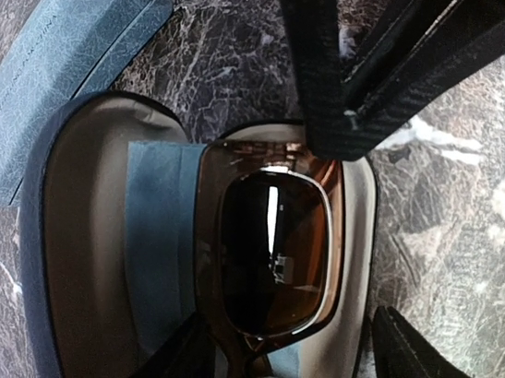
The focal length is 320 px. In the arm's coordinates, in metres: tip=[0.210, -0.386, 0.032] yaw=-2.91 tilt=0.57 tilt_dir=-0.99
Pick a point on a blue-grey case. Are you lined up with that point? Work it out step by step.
Blue-grey case: pixel (105, 6)
Going straight down, the gripper lands at: (295, 325)
Gap right in the picture ≈ -0.074 m
Gap up in the picture ≈ 0.120 m
Picture right, in the arm's axes = (cos(yaw), sin(yaw)) = (cos(-2.91), sin(-2.91)) = (-0.973, -0.230)
Picture up, in the arm's axes = (-sin(yaw), cos(yaw)) = (0.230, -0.973)
Move = gap right × picture right + gap up × picture up = -0.074 × (-0.973, -0.230) + 0.120 × (0.230, -0.973) = (0.100, -0.100) m
Target = tip + move = (0.210, -0.386) + (0.100, -0.100) = (0.310, -0.486) m
Length of the move = √(0.100² + (-0.100)²) = 0.141 m
Lined up (within 0.02 m)? 0.141 ≥ 0.02, so no
